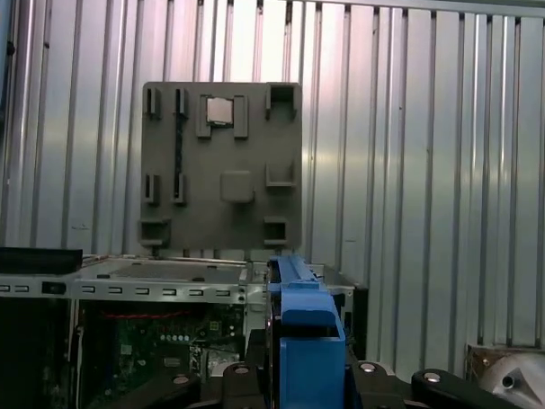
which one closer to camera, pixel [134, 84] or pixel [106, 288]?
pixel [106, 288]
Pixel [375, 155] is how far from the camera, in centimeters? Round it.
48 centimetres
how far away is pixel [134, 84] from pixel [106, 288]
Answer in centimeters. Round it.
30 centimetres
